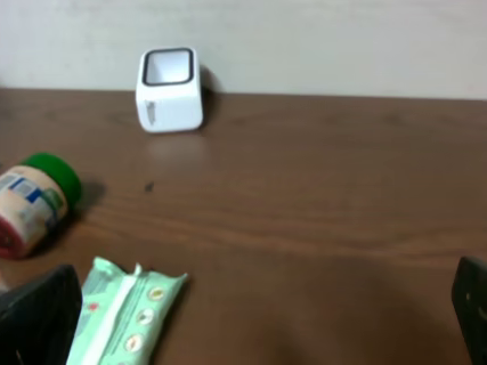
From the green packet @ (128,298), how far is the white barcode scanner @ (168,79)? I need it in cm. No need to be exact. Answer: 34 centimeters
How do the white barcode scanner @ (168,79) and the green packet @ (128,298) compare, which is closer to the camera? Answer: the green packet
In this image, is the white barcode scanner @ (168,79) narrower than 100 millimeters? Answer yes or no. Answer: yes
